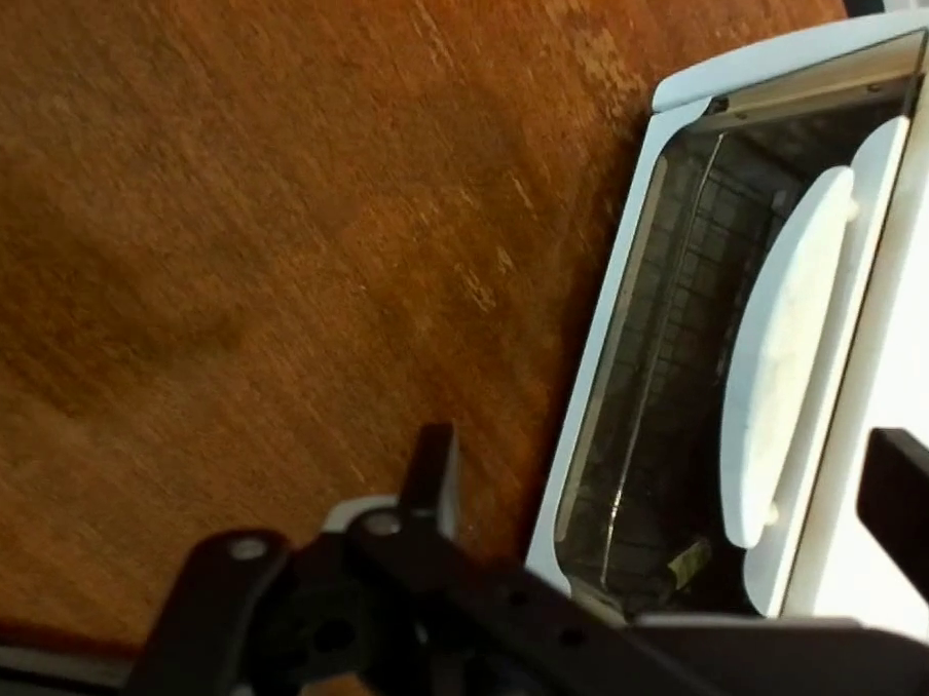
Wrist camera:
The maximum extent of the pale curved handle located at (780, 331) is roughly 13.4 centimeters.
The estimated width of the pale curved handle located at (780, 331) is 2.8 centimeters.
